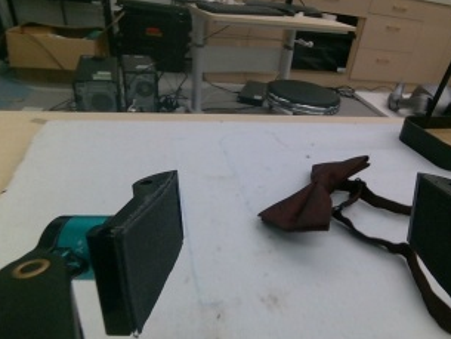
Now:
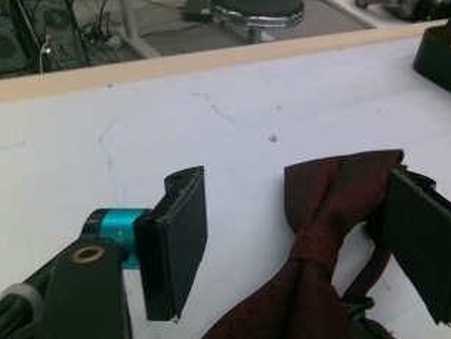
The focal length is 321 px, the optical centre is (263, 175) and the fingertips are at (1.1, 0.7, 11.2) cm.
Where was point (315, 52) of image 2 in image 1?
[338, 123]
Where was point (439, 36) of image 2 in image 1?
[418, 123]
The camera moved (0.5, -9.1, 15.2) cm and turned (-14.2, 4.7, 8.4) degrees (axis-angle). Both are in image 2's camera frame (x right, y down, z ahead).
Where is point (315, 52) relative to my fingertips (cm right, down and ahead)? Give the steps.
Same point in image 1: (338, 123)
Lens distortion: small
With the camera's turn undone = (338, 123) rotated by (14.2, -4.7, -8.4) degrees = (300, 28)
Disparity in y = 28 - 52 = -24 px
Pixels from centre = 28 - 175 = -147 px
Depth = (focal length · move down - pixels from centre · move ahead) / disparity = (321 · (-9.1) - (-147) · 15.2) / (-24) = (-2921.1 - (-2234.4)) / (-24) = -686.7 / (-24) = 28.6 cm
Right of the camera = (x - centre x) · depth / focal length = (315 - 263) · 28.6 / 321 = 4.6 cm
Down from the camera = (y - centre y) · depth / focal length = (52 - 175) · 28.6 / 321 = -11.0 cm
Offset = (right, down, depth) - fingertips = (4.6, -11.0, 28.6) - (1.1, 0.7, 11.2) = (3.5, -11.7, 17.4) cm
Between the fingers? no
